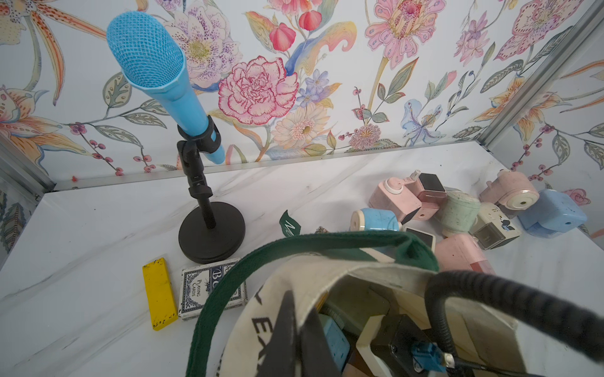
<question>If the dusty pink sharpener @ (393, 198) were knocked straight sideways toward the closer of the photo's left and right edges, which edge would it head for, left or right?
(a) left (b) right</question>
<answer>(b)</answer>
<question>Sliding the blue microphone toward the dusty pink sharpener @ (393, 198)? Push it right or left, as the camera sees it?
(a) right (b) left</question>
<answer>(a)</answer>
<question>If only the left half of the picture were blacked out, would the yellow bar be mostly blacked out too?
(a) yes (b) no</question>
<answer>(a)</answer>
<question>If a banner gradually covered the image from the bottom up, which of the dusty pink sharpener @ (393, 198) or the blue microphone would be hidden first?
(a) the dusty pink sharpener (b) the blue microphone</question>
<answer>(a)</answer>
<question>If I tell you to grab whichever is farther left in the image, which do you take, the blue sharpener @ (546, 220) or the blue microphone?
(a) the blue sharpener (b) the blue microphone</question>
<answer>(b)</answer>
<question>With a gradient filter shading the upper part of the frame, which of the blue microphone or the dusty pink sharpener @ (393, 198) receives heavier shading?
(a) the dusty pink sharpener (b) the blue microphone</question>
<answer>(b)</answer>
